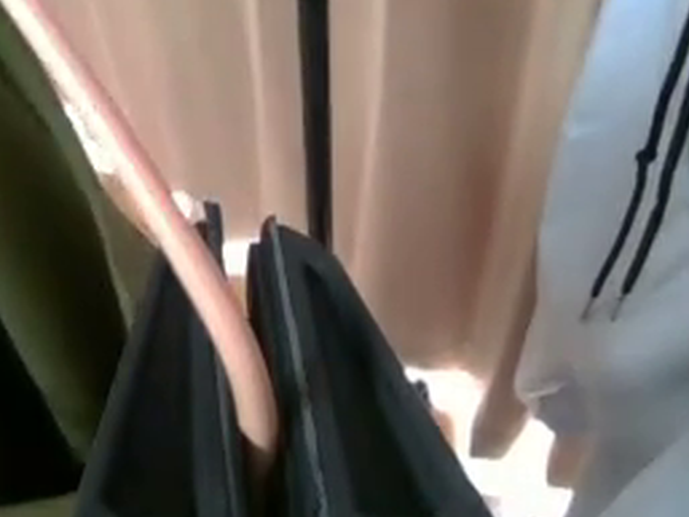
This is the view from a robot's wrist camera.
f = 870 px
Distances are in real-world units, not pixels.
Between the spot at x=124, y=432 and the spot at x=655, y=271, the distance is 34.5 centimetres.
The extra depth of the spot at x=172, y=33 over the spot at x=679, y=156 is 61.6 centimetres.
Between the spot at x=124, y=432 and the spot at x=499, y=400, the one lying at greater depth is the spot at x=499, y=400.
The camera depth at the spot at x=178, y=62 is 103.0 centimetres.
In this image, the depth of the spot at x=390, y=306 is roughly 112.5 centimetres.
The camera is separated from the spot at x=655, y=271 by 39.9 centimetres.
